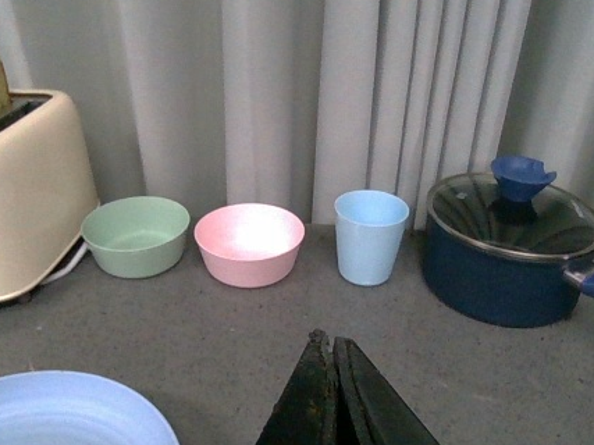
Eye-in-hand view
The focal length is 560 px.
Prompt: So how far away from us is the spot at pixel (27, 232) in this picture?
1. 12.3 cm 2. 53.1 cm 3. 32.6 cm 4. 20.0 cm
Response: 2

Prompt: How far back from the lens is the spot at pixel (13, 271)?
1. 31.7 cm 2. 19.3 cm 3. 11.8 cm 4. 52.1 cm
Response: 4

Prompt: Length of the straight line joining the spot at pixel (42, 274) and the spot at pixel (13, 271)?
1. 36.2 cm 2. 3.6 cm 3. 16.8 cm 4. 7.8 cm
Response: 2

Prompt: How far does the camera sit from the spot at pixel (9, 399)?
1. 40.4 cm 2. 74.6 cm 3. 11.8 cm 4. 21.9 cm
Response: 1

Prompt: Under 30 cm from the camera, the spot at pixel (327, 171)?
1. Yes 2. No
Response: 2

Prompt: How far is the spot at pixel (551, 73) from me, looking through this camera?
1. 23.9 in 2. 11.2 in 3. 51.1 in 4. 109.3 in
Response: 1

